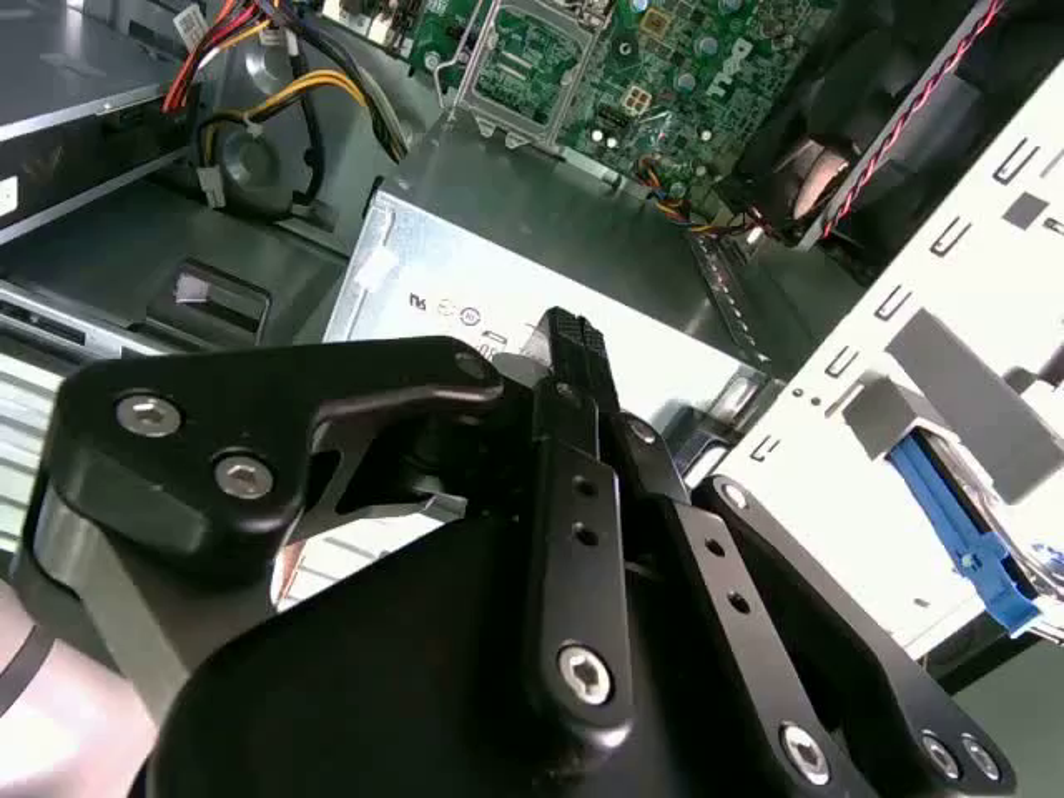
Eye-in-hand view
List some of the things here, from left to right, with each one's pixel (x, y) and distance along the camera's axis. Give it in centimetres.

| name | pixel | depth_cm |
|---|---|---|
| colored wire bundle | [293, 93] | 26.3 |
| colored wire bundle | [679, 211] | 32.3 |
| green motherboard | [680, 88] | 29.7 |
| black cooling fan | [797, 172] | 23.6 |
| colored wire bundle | [953, 60] | 15.8 |
| blue plastic drive bracket | [980, 557] | 30.0 |

